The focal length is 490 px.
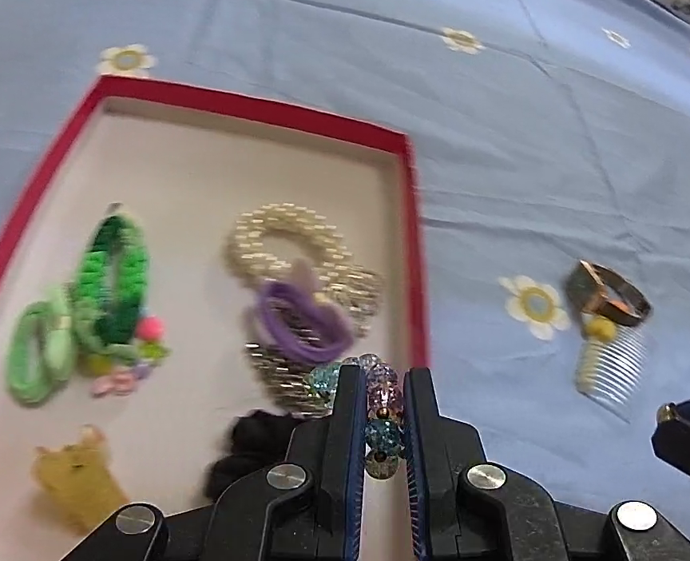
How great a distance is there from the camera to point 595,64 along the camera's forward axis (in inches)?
20.10

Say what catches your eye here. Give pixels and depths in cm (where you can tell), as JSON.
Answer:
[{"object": "pearl band", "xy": [286, 242]}, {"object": "sparkly beaded bracelet", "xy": [382, 434]}, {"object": "red-rimmed tray", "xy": [5, 242], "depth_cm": 19.9}, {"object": "purple tie", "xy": [295, 321]}, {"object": "black scrunchie", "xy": [246, 443], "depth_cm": 19.0}]

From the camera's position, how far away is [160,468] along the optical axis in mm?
190

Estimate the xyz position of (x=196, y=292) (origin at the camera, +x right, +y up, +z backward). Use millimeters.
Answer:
(-75, -6, -242)

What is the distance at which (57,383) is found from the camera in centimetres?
19.4

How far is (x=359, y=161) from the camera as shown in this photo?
32.2cm

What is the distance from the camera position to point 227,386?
21.9 centimetres

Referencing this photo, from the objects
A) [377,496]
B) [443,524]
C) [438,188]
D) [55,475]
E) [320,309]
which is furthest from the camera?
[438,188]

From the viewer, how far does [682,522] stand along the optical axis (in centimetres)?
21.9

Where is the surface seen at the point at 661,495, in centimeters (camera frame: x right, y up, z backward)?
(18.5, -13.2, -23.0)

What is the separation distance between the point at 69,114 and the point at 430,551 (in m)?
0.330

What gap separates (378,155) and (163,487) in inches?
9.43

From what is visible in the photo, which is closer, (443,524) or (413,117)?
(443,524)

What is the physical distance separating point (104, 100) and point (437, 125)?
24.6 cm

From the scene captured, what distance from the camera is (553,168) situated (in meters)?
0.371

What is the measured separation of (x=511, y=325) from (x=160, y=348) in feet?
0.636

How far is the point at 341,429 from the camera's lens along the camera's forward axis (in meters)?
0.092
